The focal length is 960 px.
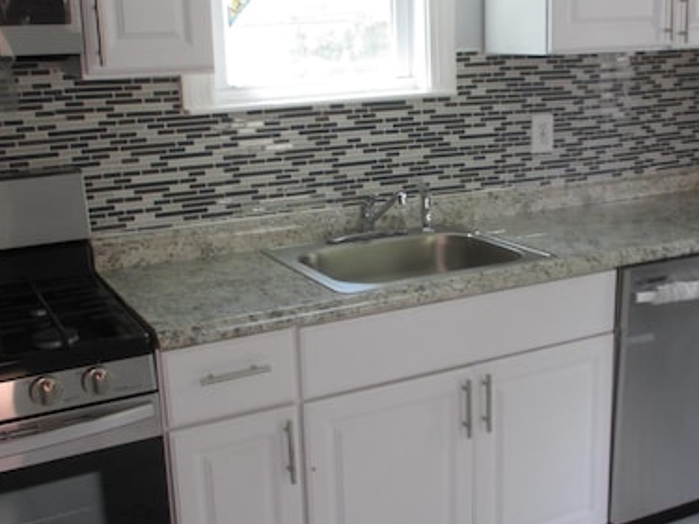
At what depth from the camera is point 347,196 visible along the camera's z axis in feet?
8.93

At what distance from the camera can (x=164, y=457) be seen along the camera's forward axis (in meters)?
1.98

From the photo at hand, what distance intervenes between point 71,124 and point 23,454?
89 centimetres

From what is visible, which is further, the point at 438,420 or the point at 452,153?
the point at 452,153

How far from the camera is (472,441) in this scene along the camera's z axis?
233cm

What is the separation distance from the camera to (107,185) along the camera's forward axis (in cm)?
242

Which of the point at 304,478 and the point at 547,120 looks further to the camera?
the point at 547,120

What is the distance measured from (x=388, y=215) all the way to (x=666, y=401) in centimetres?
93

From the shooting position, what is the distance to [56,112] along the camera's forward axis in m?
2.34

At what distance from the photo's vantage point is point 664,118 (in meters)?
3.18

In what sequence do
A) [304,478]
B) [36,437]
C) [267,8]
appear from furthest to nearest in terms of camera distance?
[267,8] > [304,478] > [36,437]

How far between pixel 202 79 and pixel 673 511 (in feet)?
5.94

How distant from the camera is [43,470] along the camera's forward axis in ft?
6.00

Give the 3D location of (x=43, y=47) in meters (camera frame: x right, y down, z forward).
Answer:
(-0.62, -0.44, 2.00)

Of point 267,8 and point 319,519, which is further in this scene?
point 267,8

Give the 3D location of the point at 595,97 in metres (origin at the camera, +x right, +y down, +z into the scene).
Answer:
(0.79, -0.53, 3.03)

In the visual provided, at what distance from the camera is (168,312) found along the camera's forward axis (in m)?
2.05

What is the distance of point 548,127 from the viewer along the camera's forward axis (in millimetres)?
2967

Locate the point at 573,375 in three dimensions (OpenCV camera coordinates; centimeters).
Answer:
(58, 29, 243)

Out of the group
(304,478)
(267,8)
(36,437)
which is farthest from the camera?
(267,8)

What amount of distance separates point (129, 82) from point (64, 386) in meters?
0.89

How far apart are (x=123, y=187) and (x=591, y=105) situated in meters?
1.50

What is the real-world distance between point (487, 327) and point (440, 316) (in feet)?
0.46
